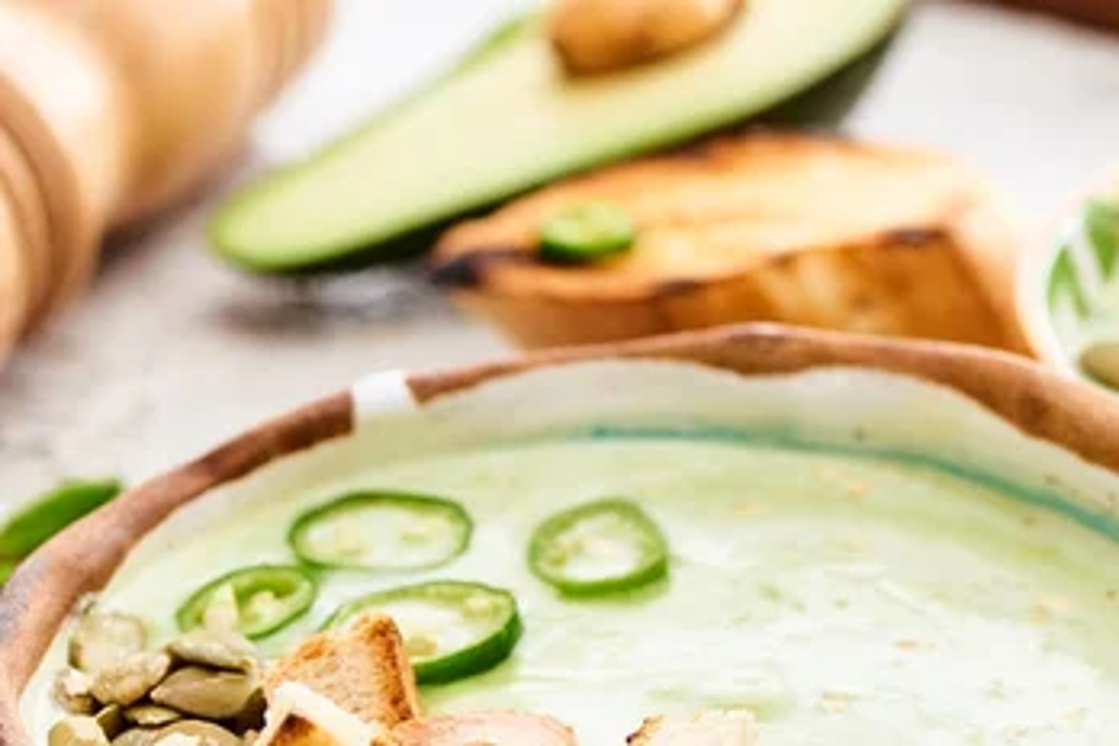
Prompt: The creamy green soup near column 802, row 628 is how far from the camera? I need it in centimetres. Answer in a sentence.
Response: Measured from the camera, the creamy green soup near column 802, row 628 is 51.3 cm away.

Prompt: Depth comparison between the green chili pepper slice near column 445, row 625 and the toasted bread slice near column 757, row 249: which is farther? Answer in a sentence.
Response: Of the green chili pepper slice near column 445, row 625 and the toasted bread slice near column 757, row 249, the more remote from the camera is the toasted bread slice.

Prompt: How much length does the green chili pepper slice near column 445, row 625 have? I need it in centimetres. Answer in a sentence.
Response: The object referred to as the green chili pepper slice near column 445, row 625 is roughly 2.3 cm long.

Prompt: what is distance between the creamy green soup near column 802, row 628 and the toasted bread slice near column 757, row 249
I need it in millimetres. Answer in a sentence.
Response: The direct distance between the creamy green soup near column 802, row 628 and the toasted bread slice near column 757, row 249 works out to 149 mm.

